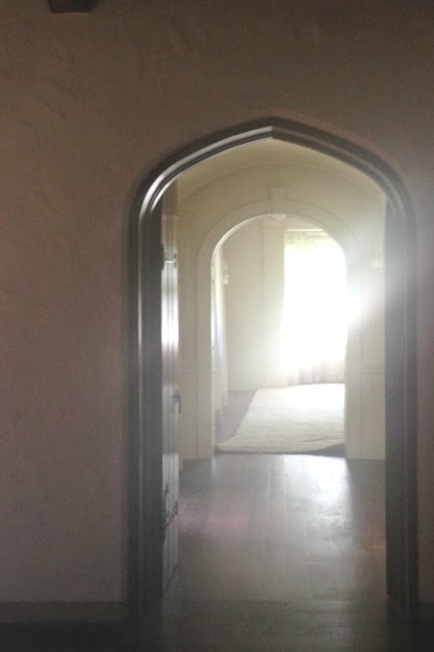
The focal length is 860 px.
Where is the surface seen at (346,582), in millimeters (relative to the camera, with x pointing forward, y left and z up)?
(4759, -711, -1414)

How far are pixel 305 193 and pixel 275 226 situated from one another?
7156 millimetres

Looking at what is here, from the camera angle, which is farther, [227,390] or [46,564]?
[227,390]

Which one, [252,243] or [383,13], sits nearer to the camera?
[383,13]

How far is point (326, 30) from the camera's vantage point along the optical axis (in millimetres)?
4023

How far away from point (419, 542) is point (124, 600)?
1.41 m

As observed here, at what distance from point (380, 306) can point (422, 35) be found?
14.8ft

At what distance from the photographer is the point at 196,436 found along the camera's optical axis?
28.6 ft

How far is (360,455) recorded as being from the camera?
8608mm

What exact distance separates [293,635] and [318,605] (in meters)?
0.43

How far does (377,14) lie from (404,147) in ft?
2.10

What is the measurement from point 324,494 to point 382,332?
82.9 inches

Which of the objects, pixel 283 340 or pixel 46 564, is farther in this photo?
pixel 283 340

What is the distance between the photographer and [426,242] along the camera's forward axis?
4.02 m

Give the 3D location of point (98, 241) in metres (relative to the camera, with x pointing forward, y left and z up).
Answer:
(4.02, 0.56, 0.40)

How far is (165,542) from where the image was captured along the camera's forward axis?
4.60 m

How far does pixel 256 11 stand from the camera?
4024 mm

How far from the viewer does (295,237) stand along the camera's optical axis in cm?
1675

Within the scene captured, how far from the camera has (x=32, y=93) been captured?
13.2 ft

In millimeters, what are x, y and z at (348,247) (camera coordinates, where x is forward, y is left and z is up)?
(8656, -1327, 793)

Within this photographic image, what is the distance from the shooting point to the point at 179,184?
8168mm
